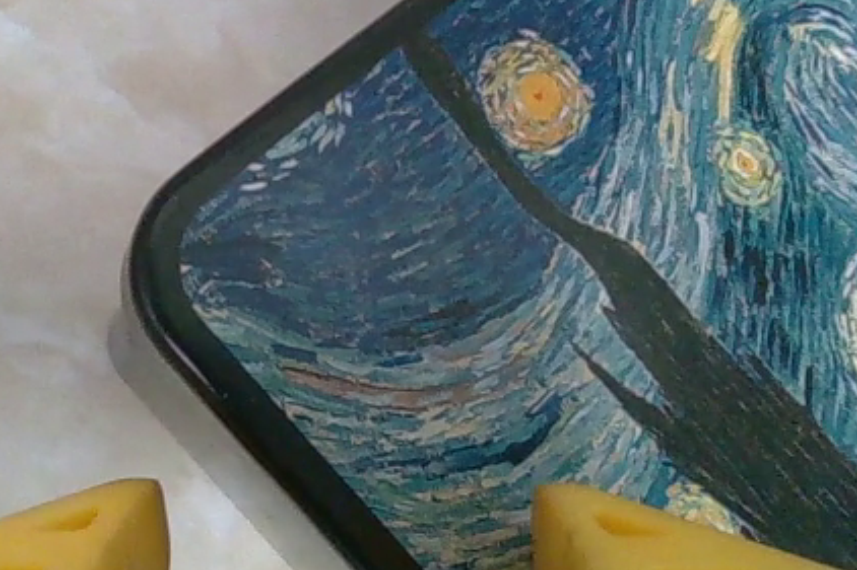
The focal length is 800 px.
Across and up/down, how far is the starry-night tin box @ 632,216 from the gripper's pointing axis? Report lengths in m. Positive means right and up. (0.040, 0.025)
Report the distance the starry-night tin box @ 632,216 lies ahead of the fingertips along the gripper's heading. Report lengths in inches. 1.3
